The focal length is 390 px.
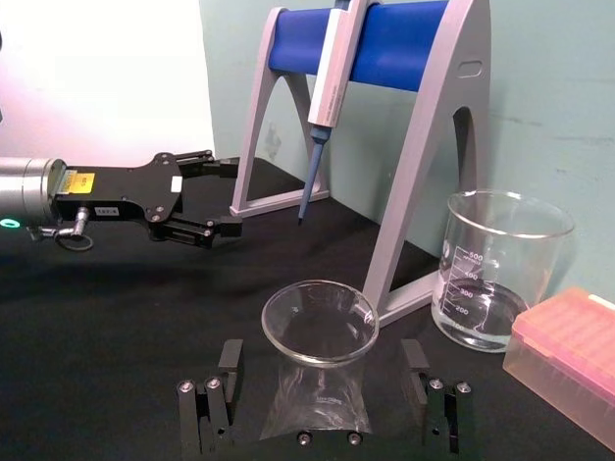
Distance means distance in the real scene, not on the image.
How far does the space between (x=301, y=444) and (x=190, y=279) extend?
1.135 feet

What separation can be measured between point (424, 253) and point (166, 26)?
816 mm

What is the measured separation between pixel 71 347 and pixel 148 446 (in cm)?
13.2

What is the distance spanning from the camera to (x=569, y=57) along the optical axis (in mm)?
307

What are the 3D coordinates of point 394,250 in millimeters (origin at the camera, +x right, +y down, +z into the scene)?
(74, 17, 329)

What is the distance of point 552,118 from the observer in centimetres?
32.9

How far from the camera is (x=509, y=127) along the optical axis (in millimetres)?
363

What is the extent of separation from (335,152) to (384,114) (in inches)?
4.82

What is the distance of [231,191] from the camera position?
0.654 m

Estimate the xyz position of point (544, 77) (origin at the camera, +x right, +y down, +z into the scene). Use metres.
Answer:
(0.202, -0.130, 0.326)

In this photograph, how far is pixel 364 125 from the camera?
53.8cm

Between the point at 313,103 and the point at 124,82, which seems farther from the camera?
the point at 124,82

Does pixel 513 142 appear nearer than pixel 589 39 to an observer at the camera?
No

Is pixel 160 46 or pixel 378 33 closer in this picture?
pixel 378 33

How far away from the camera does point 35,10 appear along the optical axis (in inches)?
31.12

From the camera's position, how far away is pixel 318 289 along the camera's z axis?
0.163 meters

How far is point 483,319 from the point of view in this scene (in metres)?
0.321
